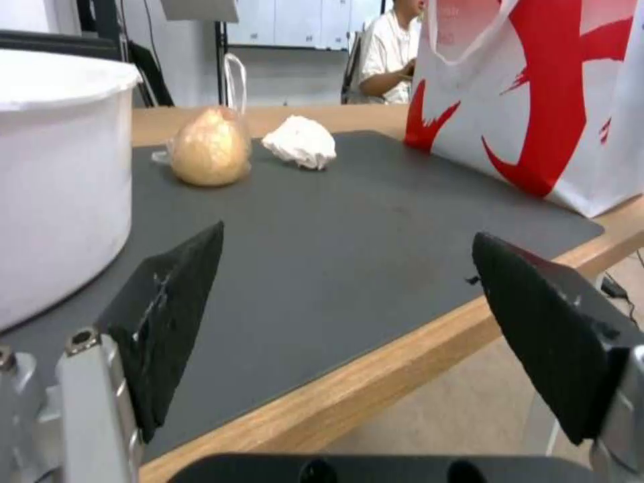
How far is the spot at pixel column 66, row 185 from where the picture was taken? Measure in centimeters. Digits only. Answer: 18.1
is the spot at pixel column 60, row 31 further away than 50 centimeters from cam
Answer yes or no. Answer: yes
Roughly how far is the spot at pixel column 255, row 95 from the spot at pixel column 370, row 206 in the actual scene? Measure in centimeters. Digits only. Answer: 284.6
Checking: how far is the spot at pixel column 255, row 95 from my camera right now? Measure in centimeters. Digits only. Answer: 295.2
